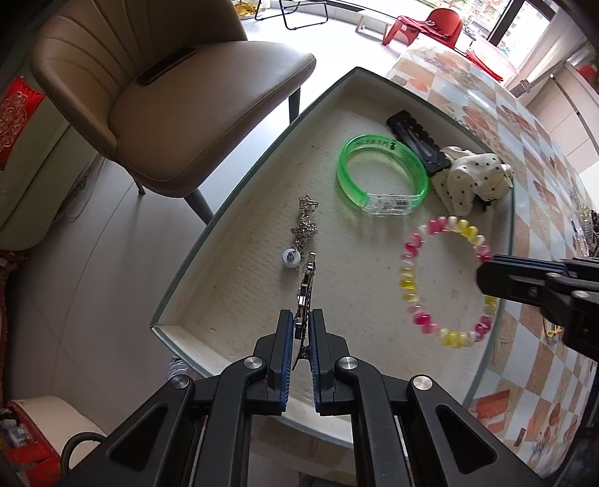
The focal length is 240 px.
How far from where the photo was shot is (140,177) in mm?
341

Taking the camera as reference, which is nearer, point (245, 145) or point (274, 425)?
point (274, 425)

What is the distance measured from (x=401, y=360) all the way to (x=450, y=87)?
402mm

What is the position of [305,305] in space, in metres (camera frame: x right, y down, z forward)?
(0.003, 0.033, 0.124)

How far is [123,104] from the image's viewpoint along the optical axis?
0.383 meters

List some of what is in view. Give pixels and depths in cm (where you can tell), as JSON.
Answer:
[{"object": "metal hair clip", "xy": [305, 289]}, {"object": "tray", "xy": [230, 223], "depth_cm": 15.3}]

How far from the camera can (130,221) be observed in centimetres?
76.4

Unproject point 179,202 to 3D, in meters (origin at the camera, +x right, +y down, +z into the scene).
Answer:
(-0.443, -0.156, 0.797)

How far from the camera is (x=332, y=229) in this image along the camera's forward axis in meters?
0.173

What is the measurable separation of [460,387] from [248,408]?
0.189 m

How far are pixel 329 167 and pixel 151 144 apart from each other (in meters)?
0.347

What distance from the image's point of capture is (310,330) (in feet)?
0.353

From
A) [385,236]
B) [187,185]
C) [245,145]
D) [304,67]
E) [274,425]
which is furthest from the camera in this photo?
[245,145]

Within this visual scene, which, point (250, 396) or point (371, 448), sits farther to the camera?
point (250, 396)

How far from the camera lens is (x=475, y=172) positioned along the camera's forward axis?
0.152 meters

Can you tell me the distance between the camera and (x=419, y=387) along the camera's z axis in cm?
6.1

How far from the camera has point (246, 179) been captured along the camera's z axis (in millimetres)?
147

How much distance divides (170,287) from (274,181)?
0.106 metres
